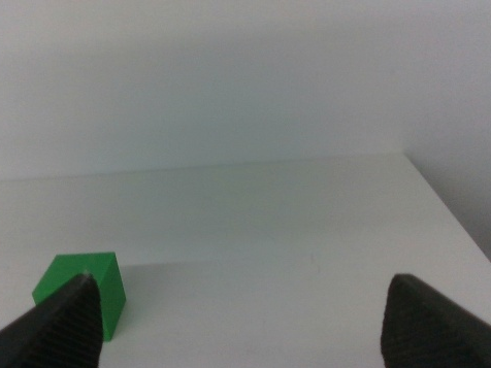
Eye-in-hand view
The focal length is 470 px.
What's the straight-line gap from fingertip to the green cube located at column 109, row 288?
About 27.6 centimetres.
